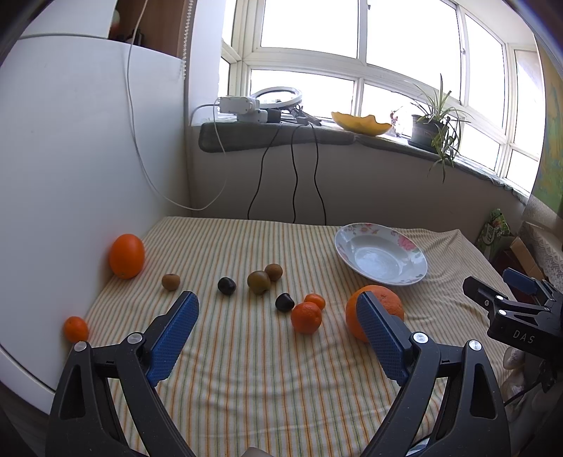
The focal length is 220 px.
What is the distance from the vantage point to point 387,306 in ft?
0.680

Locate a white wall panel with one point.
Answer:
(70, 176)

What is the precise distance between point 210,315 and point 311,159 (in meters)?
0.444

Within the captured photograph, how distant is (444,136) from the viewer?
430 mm

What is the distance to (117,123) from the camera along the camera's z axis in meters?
0.248

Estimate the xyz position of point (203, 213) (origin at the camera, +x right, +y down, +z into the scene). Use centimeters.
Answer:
(-22.3, -6.2, 62.5)

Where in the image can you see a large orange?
(384, 304)

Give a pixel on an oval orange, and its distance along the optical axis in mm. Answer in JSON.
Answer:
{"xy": [127, 256], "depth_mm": 271}

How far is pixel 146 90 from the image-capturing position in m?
0.297

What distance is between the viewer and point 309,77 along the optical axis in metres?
1.026

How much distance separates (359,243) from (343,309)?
0.158 meters

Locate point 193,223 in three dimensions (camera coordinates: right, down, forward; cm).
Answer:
(-17.7, -2.3, 43.3)

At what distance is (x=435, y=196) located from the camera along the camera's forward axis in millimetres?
583

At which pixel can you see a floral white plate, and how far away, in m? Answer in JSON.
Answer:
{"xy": [382, 258], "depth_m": 0.363}

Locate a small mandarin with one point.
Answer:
[76,329]

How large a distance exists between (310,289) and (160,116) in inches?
18.25

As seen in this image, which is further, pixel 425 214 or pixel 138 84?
pixel 425 214

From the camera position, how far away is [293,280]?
0.318m

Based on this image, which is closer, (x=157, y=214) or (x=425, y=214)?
(x=157, y=214)

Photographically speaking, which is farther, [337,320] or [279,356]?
[337,320]

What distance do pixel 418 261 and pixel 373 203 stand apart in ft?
1.035

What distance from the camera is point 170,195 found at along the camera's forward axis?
1.604ft
